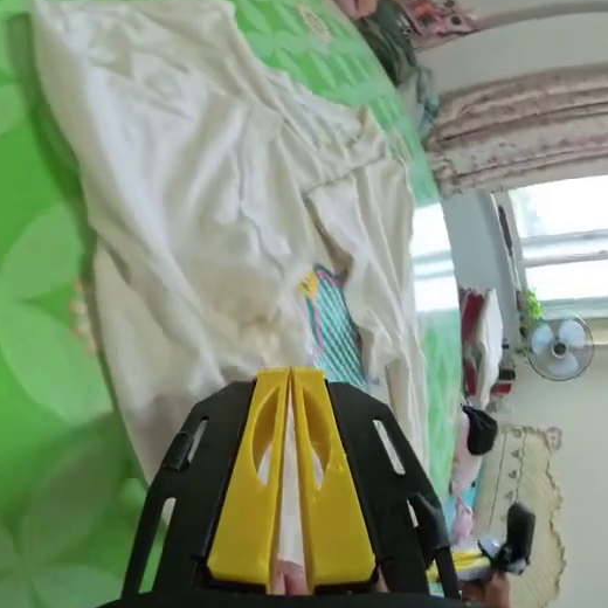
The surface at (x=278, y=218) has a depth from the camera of 0.232 metres.
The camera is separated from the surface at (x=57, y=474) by 0.096 metres.
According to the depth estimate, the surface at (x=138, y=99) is 0.158 metres from the camera.
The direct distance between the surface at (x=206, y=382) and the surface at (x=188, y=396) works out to 0.013 metres.
